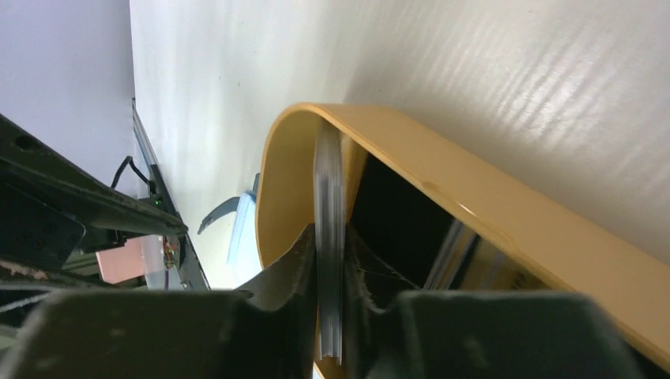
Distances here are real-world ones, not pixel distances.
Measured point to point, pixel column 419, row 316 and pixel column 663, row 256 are 8.9 cm apart.
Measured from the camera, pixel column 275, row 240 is 17.4 cm away.
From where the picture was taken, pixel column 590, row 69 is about 8.9 cm away.
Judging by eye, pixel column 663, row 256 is 8.3 cm from the camera.
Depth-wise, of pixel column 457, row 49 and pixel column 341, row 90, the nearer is pixel column 457, row 49.
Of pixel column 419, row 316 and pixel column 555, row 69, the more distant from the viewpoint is pixel column 555, row 69.
